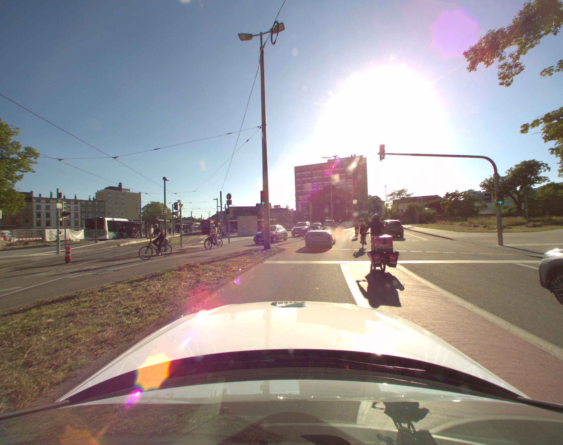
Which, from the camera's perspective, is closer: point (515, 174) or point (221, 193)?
point (221, 193)

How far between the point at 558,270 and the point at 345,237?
16538mm

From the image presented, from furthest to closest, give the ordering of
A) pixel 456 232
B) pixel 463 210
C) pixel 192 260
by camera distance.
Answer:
pixel 463 210 > pixel 456 232 > pixel 192 260

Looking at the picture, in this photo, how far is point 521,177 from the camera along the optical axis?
123ft

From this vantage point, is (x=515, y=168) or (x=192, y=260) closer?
(x=192, y=260)

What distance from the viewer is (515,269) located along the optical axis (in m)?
6.46

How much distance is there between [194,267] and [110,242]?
24455 millimetres

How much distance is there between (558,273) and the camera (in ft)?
12.5

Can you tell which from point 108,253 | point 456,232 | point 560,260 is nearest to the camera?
point 560,260

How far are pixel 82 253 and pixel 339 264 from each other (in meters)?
18.7

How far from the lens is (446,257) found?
8.74 metres

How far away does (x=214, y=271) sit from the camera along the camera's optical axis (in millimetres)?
6308

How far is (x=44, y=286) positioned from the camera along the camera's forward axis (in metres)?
6.14

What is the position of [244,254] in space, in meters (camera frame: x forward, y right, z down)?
(9.56, -1.88, 1.47)

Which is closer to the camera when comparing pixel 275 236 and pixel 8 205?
pixel 275 236

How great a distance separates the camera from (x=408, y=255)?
9.45 m

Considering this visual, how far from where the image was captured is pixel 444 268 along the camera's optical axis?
683cm

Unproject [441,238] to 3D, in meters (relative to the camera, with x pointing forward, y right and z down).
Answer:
(17.72, 13.08, 1.43)

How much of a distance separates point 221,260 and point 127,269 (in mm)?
3699

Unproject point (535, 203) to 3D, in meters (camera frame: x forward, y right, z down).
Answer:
(68.28, 81.19, -5.62)

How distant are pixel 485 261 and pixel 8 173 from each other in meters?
57.9

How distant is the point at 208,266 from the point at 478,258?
10263 mm

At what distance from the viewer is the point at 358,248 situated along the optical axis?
12253mm
